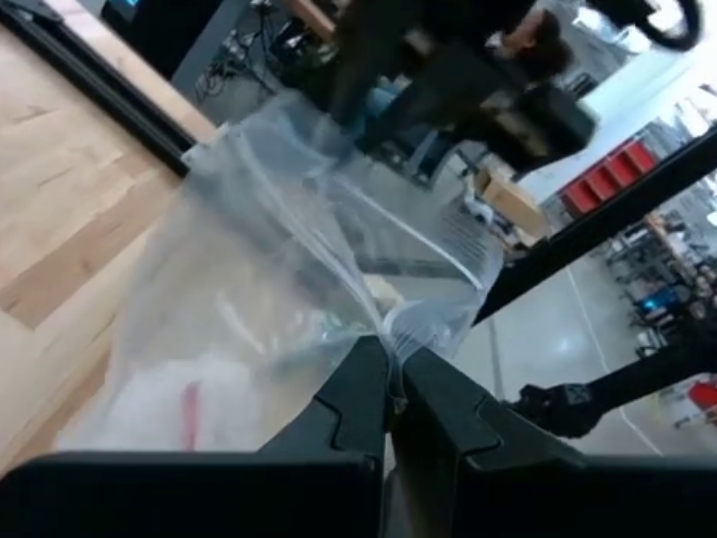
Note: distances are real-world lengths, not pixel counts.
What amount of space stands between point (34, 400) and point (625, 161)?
5413mm

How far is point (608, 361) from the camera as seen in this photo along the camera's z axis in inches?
187.09

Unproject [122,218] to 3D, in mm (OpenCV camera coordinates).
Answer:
(-272, -59, 565)

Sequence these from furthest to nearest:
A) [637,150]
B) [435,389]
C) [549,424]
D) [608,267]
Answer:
[608,267]
[637,150]
[549,424]
[435,389]

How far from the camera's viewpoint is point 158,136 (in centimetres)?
67.9

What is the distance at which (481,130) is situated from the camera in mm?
260

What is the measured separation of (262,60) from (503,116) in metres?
3.17

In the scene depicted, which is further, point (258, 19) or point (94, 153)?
point (258, 19)

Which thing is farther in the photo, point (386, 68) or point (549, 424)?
point (549, 424)

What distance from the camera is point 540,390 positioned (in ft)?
2.77

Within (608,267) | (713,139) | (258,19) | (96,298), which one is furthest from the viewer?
(608,267)

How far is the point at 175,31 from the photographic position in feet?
7.35

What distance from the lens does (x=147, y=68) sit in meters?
0.78

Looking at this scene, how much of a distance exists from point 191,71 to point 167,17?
246 millimetres

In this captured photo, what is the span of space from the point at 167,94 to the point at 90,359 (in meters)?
0.49

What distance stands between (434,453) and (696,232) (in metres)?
5.92

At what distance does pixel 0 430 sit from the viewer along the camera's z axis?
14.02 inches

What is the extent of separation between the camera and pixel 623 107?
453.0 cm

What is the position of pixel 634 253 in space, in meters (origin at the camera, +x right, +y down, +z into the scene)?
(3.030, -0.168, 5.557)

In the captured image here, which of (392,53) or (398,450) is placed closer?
(398,450)

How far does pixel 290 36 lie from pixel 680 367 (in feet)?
9.62

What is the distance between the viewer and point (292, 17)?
7.619 feet

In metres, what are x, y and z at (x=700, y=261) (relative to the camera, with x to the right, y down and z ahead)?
(3.303, -0.073, 4.887)
